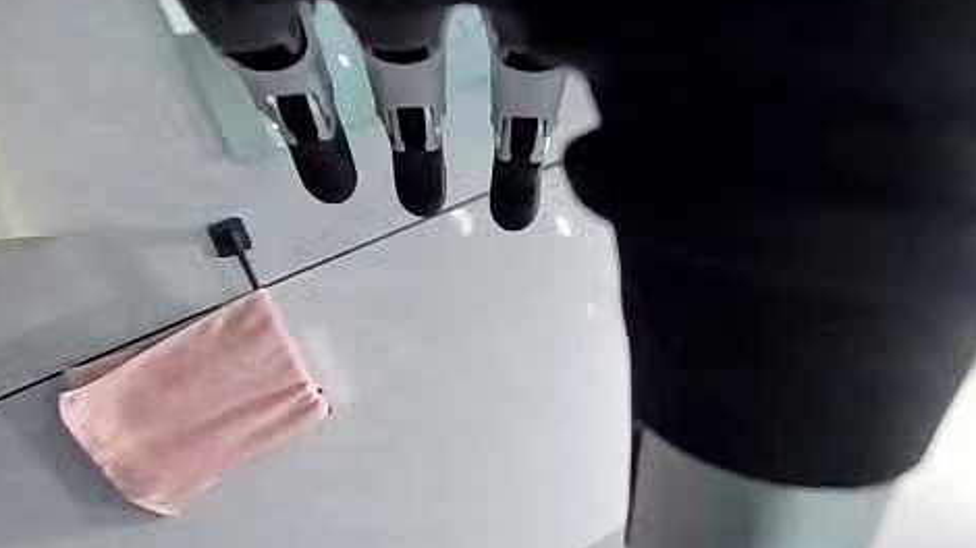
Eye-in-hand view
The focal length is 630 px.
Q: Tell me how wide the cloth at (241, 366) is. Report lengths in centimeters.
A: 17.7 centimeters
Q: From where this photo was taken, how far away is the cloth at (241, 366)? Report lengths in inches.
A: 30.3 inches
